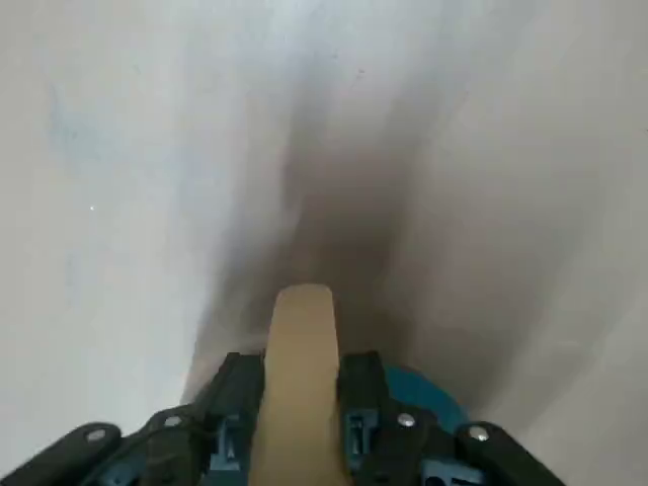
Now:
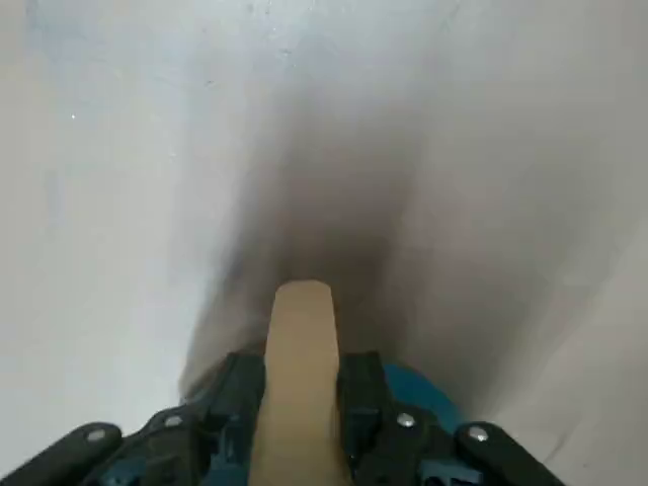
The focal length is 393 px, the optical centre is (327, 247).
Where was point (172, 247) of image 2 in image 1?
[183, 321]
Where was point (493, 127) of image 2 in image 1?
[488, 213]
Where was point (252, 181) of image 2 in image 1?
[259, 263]
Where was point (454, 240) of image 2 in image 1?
[451, 312]
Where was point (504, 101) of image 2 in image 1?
[499, 190]
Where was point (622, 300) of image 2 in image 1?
[614, 362]
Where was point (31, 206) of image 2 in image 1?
[51, 286]
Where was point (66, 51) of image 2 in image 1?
[84, 154]
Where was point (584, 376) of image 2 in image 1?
[578, 429]
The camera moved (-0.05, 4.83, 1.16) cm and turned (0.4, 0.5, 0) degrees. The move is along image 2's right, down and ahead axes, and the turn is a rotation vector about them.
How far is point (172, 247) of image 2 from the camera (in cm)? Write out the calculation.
Match in image 1: (183, 321)
Lens distortion: small
Without the rotation = (183, 321) rotated by (-0.4, -0.5, 0) degrees = (179, 324)
Disparity in y = 324 - 247 = 77 px
Pixels from centre = 324 - 247 = 77 px
Depth = (focal length * move down - pixels from centre * move ahead) / disparity = (393 * 4.83 - 77 * 1.16) / 77 = (1898.19 - 89.32) / 77 = 1808.87 / 77 = 23.5 cm
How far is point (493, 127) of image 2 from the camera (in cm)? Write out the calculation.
Match in image 1: (488, 213)
Lens distortion: small
Without the rotation = (488, 213) rotated by (-0.4, -0.5, 0) degrees = (484, 216)
Disparity in y = 216 - 127 = 89 px
Pixels from centre = 216 - 247 = -31 px
Depth = (focal length * move down - pixels from centre * move ahead) / disparity = (393 * 4.83 - (-31) * 1.16) / 89 = (1898.19 - (-35.96)) / 89 = 1934.15 / 89 = 21.7 cm
